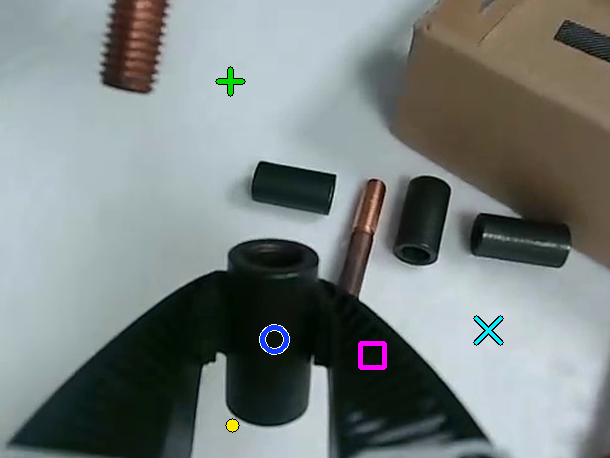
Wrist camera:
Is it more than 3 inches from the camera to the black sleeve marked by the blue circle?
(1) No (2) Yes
2
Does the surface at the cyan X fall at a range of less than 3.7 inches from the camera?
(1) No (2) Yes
1
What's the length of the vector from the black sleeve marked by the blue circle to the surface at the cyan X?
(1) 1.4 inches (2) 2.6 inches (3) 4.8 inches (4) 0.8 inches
3
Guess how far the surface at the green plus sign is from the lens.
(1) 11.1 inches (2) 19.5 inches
1
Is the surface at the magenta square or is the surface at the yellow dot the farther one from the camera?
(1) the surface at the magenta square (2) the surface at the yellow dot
2
